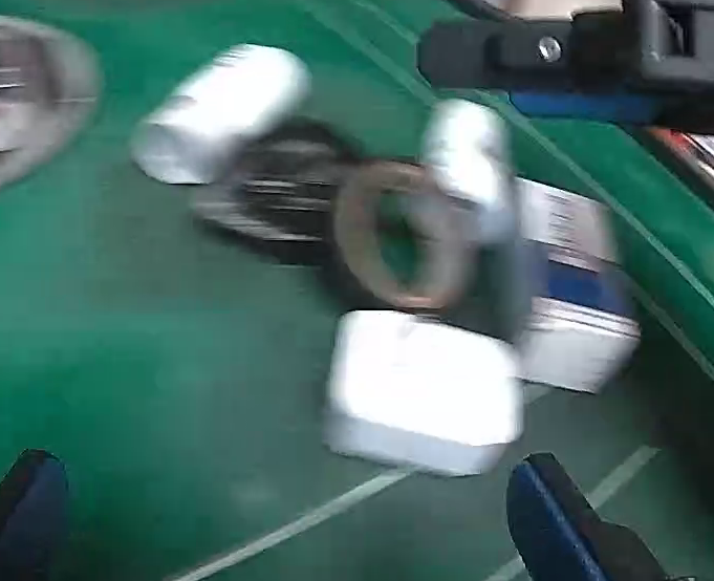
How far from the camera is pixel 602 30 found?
0.101m

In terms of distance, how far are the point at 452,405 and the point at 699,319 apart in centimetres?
17.5

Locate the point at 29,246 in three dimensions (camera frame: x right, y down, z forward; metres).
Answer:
(-0.118, -0.016, 0.212)

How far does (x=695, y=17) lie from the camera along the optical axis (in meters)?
0.091

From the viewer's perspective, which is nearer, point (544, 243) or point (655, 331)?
point (544, 243)

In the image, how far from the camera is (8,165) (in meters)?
0.237

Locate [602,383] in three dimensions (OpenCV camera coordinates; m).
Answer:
(0.096, 0.036, 0.238)

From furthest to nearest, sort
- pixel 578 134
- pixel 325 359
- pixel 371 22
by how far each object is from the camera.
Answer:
pixel 371 22
pixel 578 134
pixel 325 359

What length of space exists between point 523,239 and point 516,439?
7.3 centimetres

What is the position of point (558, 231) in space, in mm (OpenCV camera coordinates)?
(76, -22, 235)

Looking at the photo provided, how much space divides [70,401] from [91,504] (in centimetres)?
3.5

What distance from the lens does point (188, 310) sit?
21.2 centimetres

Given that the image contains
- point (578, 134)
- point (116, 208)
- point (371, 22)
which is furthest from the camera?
point (371, 22)

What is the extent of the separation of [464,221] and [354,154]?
5.2 cm

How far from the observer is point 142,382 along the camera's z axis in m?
0.188

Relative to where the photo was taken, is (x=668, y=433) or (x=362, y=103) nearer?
(x=668, y=433)

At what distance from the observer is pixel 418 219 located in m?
0.236

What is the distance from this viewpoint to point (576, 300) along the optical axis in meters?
0.209

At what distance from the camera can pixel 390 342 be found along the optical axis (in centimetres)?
18.9

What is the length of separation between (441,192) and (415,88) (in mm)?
151

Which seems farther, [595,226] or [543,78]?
[595,226]

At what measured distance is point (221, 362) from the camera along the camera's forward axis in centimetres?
20.1

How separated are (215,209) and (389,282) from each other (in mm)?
70
